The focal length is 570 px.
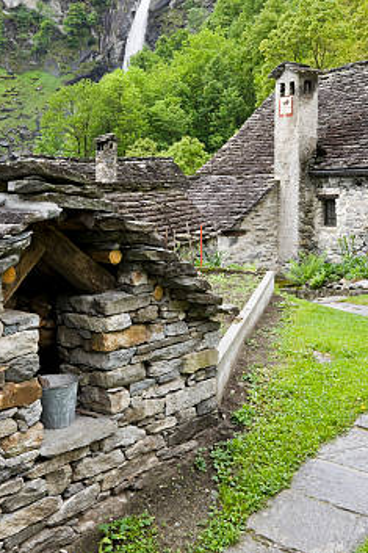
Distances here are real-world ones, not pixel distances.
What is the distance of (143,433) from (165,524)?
688mm

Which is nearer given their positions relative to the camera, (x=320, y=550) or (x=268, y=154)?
(x=320, y=550)

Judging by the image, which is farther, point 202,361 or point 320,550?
point 202,361

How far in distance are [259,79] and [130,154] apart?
8478 millimetres

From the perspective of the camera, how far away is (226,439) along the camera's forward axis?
5.28 metres

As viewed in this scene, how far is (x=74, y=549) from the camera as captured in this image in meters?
3.92

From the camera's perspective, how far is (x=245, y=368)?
22.4 ft

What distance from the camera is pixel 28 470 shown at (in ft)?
11.9

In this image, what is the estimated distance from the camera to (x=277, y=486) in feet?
15.4

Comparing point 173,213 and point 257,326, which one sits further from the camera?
point 173,213

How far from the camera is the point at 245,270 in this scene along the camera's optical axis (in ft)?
40.2

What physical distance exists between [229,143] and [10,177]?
716 inches

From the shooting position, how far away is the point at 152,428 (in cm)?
467

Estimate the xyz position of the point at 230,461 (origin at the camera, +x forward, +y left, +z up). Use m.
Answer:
(4.99, -0.41, -1.62)

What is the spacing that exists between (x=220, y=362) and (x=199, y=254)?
929 centimetres

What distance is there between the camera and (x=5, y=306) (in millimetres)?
4163

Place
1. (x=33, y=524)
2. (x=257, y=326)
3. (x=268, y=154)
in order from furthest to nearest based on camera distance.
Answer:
(x=268, y=154) → (x=257, y=326) → (x=33, y=524)

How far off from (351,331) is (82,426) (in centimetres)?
576

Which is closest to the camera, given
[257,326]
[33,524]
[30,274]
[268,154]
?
[33,524]

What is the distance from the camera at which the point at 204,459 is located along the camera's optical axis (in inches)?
196

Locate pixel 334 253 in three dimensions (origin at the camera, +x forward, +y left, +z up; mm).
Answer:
(17064, -4540, 717)

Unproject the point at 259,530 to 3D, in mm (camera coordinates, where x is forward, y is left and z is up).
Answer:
(4220, -556, -1873)

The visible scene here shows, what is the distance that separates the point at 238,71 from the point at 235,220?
24261 mm
